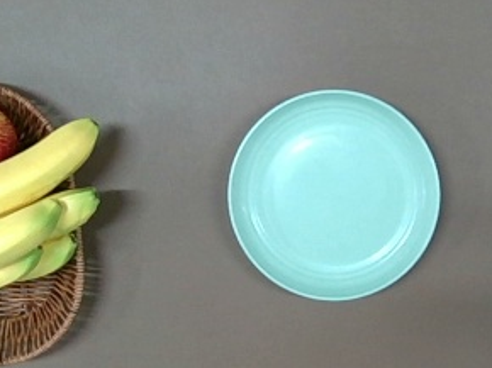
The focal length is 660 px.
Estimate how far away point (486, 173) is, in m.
0.631
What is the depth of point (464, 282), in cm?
65.1
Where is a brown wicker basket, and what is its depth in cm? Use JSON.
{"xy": [9, 326], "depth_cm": 66.9}
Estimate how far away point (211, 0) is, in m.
0.614
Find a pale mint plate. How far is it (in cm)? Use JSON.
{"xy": [333, 175], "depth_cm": 63.4}
